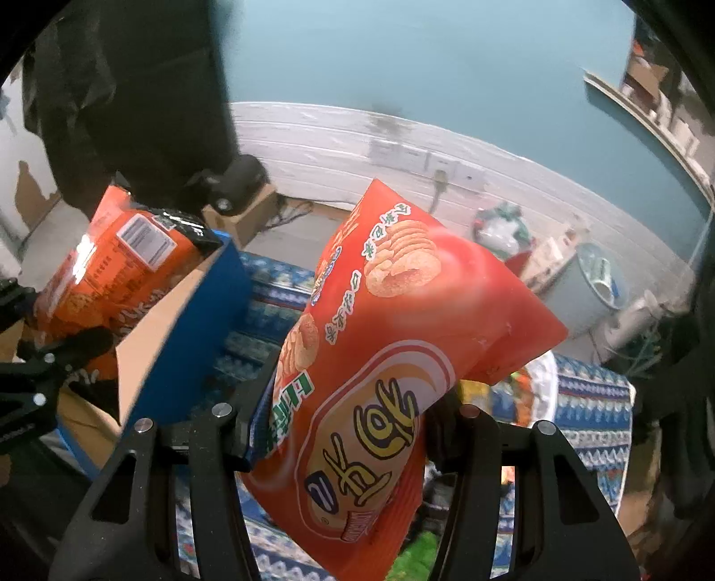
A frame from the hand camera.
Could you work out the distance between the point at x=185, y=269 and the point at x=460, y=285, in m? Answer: 0.151
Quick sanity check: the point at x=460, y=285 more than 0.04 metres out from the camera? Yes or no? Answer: Yes.
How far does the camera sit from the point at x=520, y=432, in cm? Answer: 6.5
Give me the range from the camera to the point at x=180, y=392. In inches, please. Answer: 9.6
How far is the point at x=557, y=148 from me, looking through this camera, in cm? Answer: 49.1
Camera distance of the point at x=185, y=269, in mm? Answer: 147
